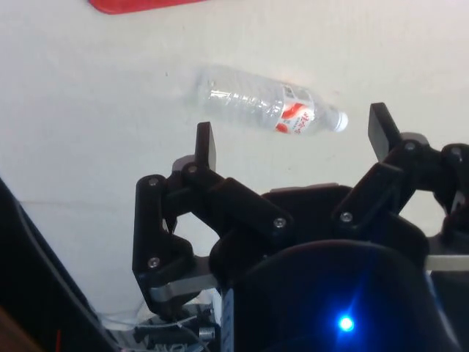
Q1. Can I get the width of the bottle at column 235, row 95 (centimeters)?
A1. 6.8 centimeters

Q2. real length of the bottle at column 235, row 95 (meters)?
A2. around 0.229 meters

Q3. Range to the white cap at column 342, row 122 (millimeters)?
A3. About 665 millimeters from the camera.

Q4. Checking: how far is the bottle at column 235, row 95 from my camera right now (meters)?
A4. Estimated at 0.582 meters.

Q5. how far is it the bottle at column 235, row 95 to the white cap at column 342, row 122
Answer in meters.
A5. About 0.181 meters, straight-line.

